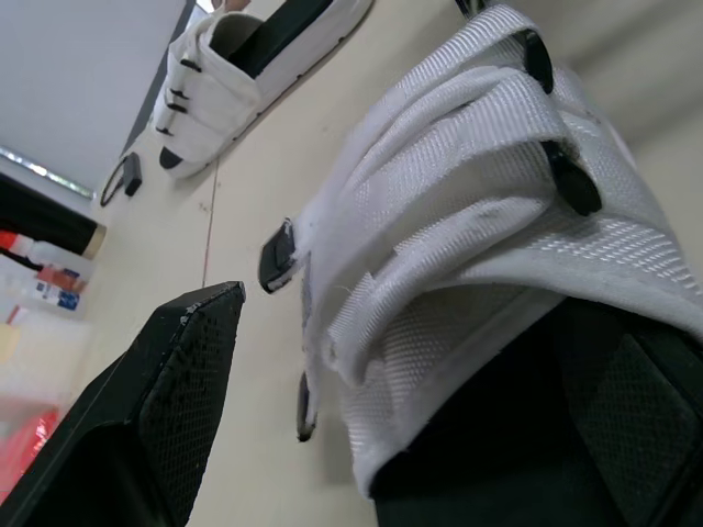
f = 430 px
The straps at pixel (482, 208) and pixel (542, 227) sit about 1 cm from each other.
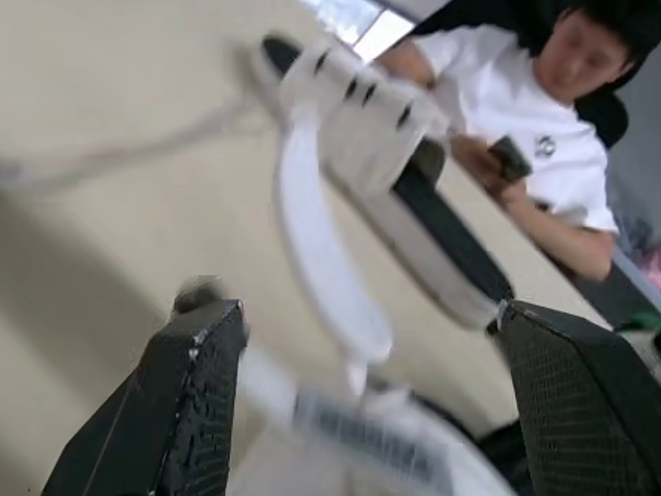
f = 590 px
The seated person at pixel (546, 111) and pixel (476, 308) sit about 97 cm from each other.
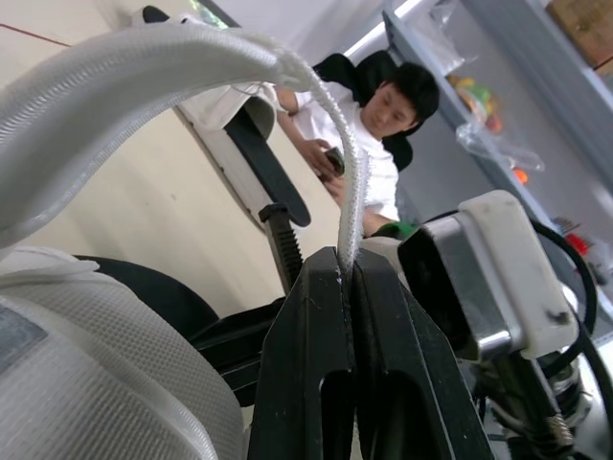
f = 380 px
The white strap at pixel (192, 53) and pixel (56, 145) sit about 3 cm from each other.
